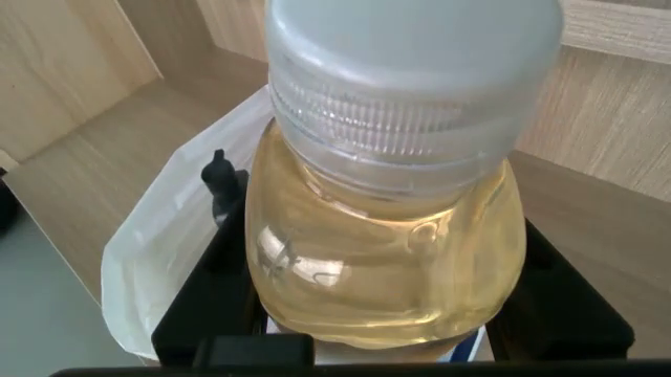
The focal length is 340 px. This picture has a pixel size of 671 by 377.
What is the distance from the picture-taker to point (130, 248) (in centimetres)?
35.8

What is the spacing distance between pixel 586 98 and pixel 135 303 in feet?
1.64

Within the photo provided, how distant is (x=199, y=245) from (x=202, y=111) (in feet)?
1.08

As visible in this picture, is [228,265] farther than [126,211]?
No

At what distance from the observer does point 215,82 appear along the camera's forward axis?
70.8 centimetres

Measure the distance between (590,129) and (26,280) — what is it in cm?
182.0

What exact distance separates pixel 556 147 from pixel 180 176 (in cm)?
44.3

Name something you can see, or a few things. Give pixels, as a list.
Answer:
- bottle (388, 219)

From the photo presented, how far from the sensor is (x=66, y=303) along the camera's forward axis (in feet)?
4.13

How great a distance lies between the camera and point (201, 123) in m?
0.61

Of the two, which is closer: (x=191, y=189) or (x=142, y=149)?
(x=191, y=189)

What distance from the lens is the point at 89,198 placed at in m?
0.52

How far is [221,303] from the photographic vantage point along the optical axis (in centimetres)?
7.8

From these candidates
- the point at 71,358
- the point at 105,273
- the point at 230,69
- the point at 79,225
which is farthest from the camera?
the point at 71,358

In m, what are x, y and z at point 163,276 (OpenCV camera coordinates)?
(-0.188, 0.100, 0.379)

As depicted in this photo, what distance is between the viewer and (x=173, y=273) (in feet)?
1.26

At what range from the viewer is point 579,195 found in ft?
1.35

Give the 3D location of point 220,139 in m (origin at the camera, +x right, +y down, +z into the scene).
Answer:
(-0.135, -0.057, 0.414)
